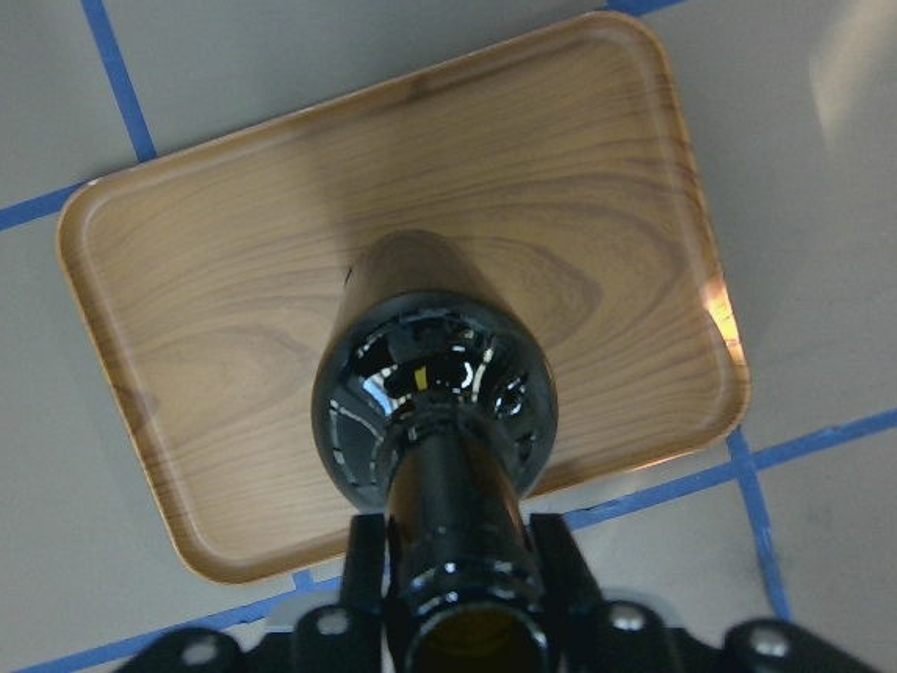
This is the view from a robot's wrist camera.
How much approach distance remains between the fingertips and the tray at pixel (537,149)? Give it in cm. approx. 20.7 centimeters
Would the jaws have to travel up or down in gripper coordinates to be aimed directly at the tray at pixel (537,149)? up
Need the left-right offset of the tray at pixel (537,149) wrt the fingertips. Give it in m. right by 0.055 meters
